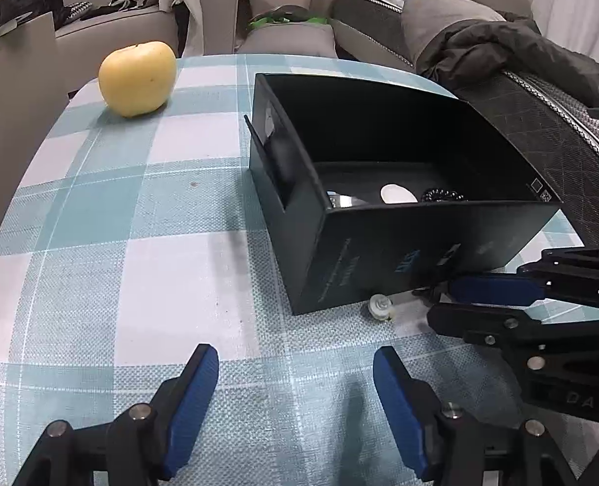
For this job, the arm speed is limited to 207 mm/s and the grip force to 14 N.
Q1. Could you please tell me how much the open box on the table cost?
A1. I'm sorry, but the price of the box can't be told from this photo.

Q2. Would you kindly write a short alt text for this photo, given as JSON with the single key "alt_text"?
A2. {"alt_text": "An open box and an apple on a checked tablecloth, with gripper fingers in the foreground."}

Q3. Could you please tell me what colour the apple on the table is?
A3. The apple is yellow.

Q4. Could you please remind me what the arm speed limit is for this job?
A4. The arm speed limit is 207 mm/s.

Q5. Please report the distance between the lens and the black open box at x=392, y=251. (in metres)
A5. approximately 0.120 m

